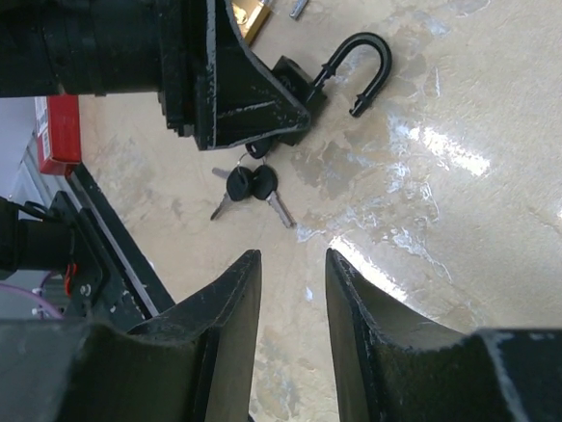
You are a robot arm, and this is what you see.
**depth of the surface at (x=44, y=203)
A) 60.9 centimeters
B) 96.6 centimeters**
A)

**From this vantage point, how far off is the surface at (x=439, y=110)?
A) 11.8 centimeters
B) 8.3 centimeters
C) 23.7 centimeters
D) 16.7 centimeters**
C)

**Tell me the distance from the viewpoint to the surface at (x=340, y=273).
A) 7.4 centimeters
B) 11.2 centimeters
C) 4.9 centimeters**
B)

